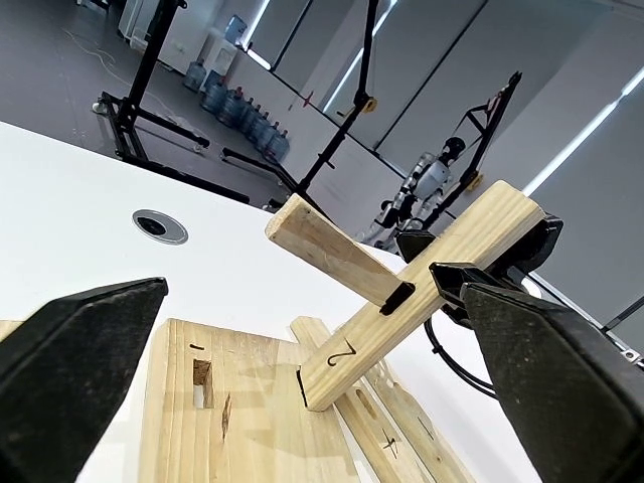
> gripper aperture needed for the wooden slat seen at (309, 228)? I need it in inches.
The wooden slat seen at (309, 228) is roughly 1.1 inches across.
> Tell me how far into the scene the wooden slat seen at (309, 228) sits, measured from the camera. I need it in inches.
The wooden slat seen at (309, 228) lies at roughly 6.4 inches from the camera.
